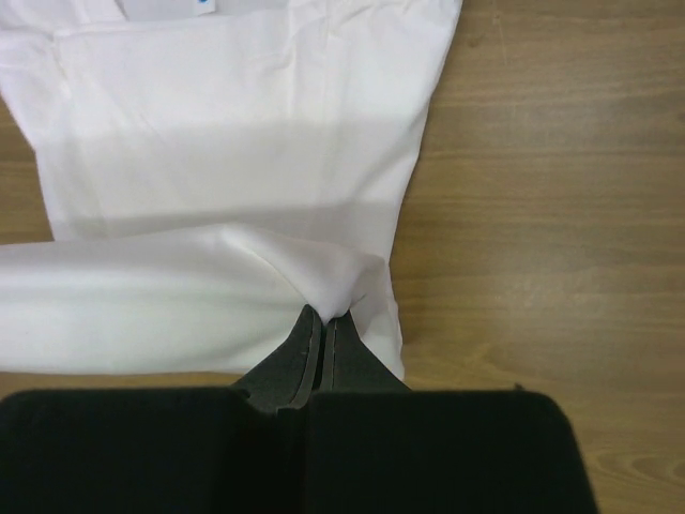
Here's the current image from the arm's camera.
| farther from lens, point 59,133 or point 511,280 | Point 59,133. |
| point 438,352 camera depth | 28 cm. |
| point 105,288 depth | 16 cm. |
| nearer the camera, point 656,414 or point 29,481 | Point 29,481. |
